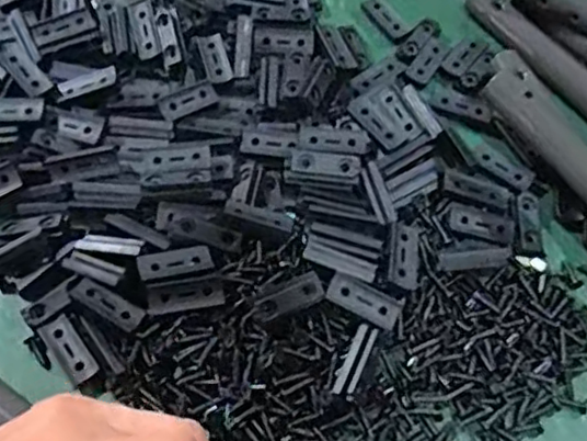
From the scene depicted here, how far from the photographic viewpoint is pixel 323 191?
35.2 centimetres

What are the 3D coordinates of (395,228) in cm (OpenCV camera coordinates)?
(5.0, 0.4, 34.1)

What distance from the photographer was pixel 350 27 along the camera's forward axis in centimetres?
42.6

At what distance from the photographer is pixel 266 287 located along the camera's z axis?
1.091 ft

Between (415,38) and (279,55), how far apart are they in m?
0.087

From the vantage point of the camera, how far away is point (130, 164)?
361 mm

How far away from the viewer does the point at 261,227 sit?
1.124ft

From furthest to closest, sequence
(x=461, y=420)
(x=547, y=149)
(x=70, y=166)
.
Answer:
(x=547, y=149), (x=70, y=166), (x=461, y=420)

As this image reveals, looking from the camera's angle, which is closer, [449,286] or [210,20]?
[449,286]

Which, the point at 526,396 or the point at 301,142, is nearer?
the point at 526,396

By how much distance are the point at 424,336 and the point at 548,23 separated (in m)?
0.217

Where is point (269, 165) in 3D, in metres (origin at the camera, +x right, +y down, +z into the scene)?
(-0.013, -0.030, 0.376)

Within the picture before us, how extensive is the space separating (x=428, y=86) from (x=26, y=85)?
22.7 cm

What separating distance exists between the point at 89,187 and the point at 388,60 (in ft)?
0.625

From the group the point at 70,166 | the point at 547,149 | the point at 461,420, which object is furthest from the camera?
the point at 547,149

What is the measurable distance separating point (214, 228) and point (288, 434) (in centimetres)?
10.2

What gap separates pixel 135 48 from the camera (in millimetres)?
398

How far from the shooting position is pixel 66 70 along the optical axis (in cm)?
38.3

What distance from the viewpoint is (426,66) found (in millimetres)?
415

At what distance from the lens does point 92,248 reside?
0.332 meters

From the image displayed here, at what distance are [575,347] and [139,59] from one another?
0.277 metres

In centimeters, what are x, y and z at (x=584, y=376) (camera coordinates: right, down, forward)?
(13.6, 7.3, 33.0)

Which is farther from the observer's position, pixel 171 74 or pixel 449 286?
pixel 171 74
